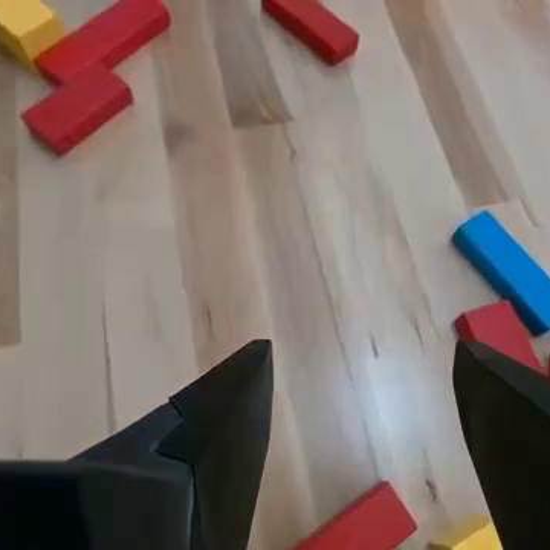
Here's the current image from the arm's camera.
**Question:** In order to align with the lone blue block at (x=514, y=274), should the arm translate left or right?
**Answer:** Looks like right.

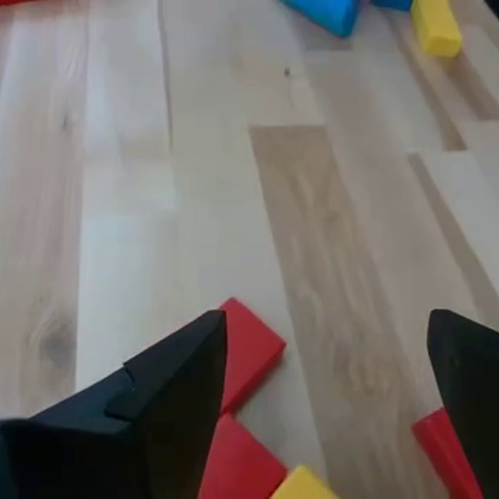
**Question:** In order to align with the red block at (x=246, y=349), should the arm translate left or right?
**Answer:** Looks like left.

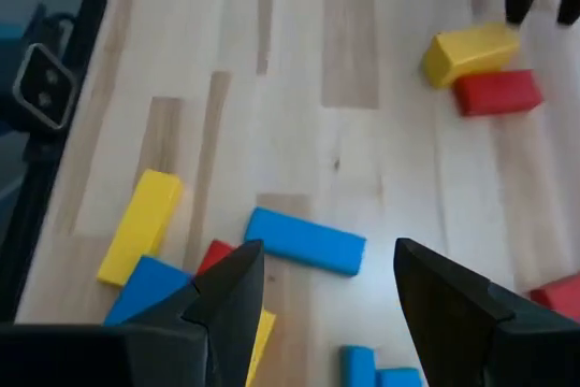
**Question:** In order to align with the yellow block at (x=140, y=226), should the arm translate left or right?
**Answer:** Looks like left.

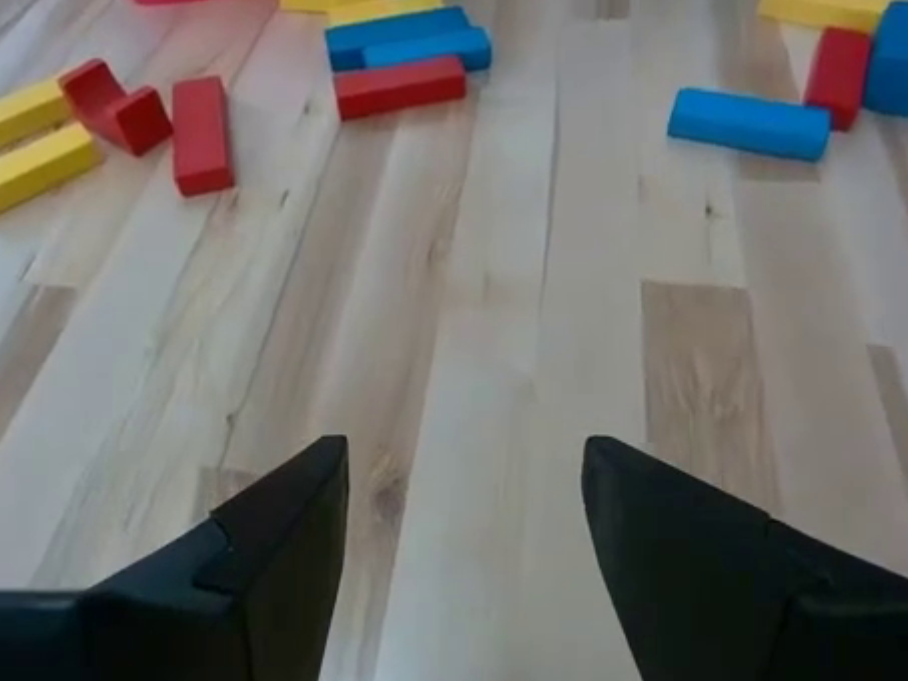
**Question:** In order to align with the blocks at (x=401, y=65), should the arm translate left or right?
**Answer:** Looks like left.

